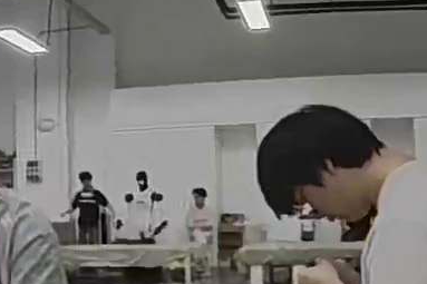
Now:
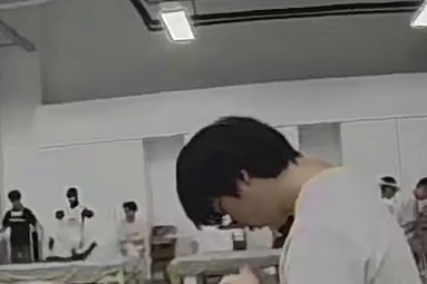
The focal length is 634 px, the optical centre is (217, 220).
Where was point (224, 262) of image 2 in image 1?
[293, 252]
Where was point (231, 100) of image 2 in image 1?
[304, 91]
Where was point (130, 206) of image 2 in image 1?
[200, 192]
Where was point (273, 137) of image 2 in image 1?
[358, 128]
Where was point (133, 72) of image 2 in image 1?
[207, 59]
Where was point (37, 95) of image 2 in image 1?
[111, 78]
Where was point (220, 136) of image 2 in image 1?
[303, 125]
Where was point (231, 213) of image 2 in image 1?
[312, 202]
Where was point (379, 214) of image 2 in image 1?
out of view
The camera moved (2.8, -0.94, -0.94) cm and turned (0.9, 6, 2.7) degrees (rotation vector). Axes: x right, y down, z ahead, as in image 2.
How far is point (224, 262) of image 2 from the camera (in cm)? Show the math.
Match in image 1: (293, 252)
Lens distortion: small
Without the rotation = (293, 252) rotated by (-0.9, -6, -2.7) degrees = (228, 260)
Parallax in x = 228 - 224 = 4 px, too small to triangulate
Depth by eye ~ 781.3 cm
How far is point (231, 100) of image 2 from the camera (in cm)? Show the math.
Match in image 1: (304, 91)
Lens distortion: small
Without the rotation = (304, 91) rotated by (-0.9, -6, -2.7) degrees = (231, 100)
Parallax in x = 231 - 231 = 0 px, too small to triangulate
Depth by eye ~ 880.3 cm
